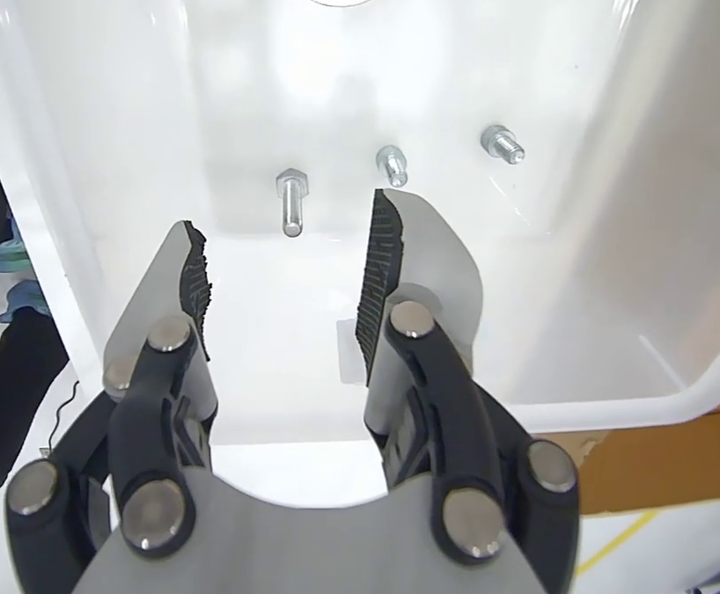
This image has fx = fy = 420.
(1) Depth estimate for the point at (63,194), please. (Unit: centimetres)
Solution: 17.3 centimetres.
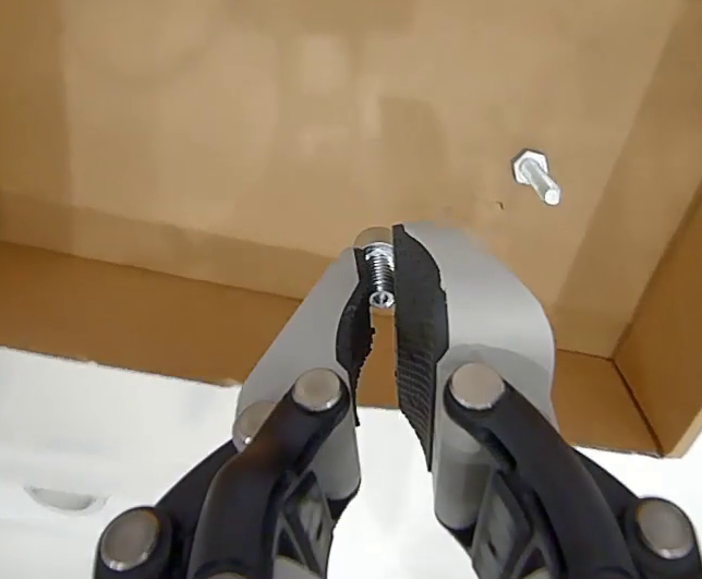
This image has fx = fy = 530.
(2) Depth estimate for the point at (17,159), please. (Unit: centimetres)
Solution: 23.2 centimetres.
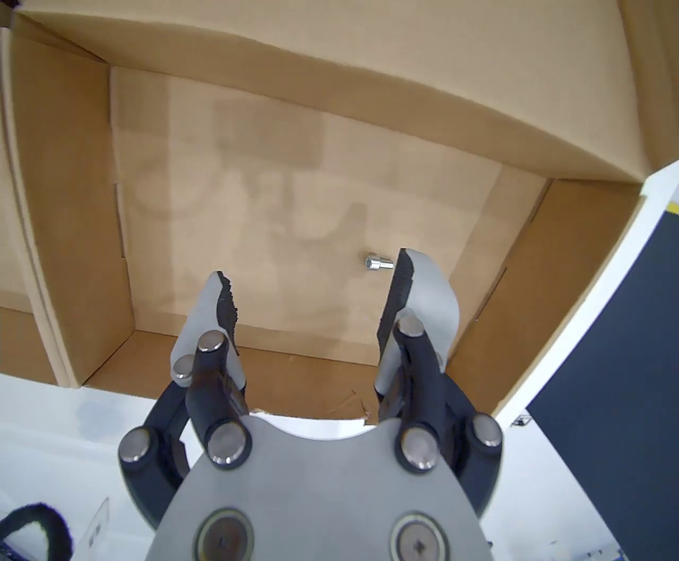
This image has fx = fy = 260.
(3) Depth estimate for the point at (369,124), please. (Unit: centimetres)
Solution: 16.1 centimetres.
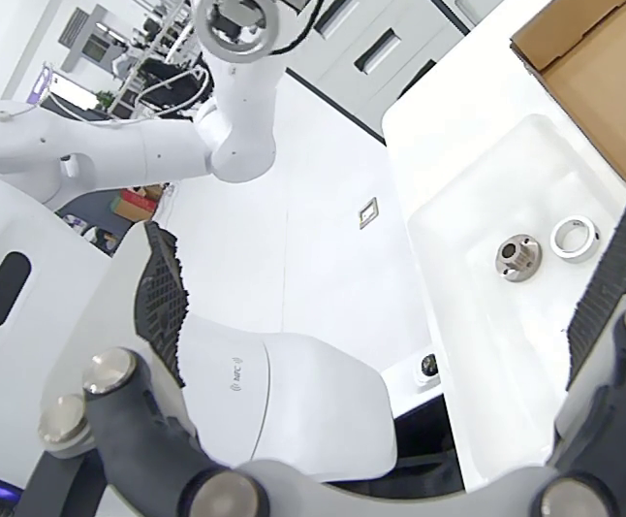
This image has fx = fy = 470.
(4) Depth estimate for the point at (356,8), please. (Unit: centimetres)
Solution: 95.7 centimetres.
